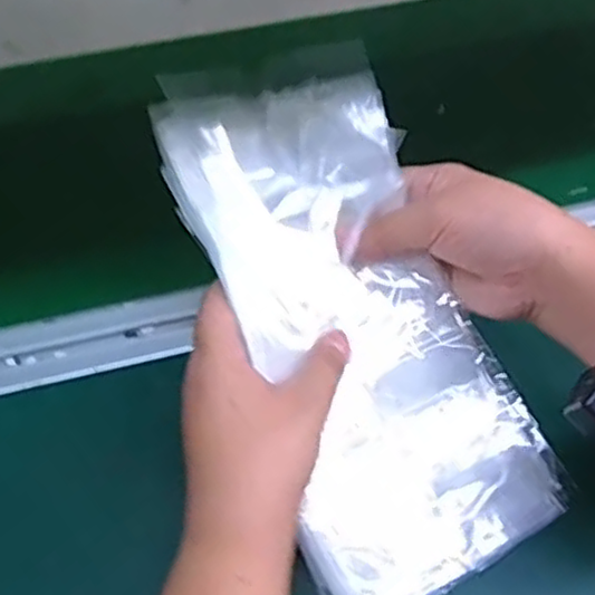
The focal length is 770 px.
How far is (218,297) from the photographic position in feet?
1.202

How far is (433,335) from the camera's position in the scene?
39.6cm

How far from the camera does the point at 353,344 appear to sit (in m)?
0.392

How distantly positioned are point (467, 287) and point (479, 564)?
13.1 cm

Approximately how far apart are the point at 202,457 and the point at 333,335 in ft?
0.306

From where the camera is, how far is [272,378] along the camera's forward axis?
1.182 ft

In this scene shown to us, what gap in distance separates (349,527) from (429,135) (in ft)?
1.020

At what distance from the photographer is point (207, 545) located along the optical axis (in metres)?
0.310

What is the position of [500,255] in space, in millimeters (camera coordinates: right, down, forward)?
(96, -20, 362)

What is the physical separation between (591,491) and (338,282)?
16.0 cm

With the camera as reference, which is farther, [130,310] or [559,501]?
[130,310]

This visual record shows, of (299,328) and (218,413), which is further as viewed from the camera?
(299,328)

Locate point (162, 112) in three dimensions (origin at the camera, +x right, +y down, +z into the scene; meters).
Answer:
(-0.067, -0.092, 0.375)

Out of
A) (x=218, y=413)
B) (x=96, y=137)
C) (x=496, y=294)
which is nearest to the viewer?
(x=218, y=413)

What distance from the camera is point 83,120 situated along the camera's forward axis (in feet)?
1.719

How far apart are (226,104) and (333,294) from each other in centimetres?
11.5

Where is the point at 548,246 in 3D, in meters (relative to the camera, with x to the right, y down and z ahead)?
(0.116, -0.024, 0.354)

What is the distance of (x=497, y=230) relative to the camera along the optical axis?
14.35 inches

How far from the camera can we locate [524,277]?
0.364 m

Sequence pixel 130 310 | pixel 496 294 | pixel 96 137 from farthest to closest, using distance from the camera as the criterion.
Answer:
pixel 96 137, pixel 130 310, pixel 496 294

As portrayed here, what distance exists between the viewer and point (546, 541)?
0.377 metres

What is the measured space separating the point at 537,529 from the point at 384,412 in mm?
92

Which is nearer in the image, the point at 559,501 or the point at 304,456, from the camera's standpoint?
the point at 304,456
